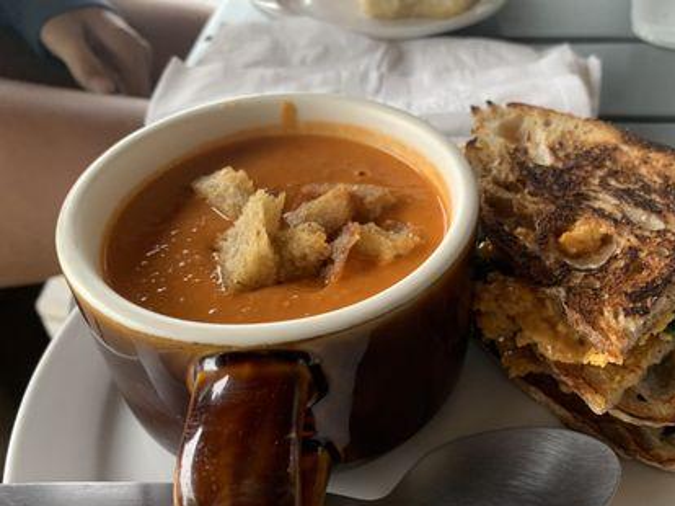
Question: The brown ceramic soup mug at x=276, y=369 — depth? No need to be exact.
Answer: Approx. 287 millimeters.

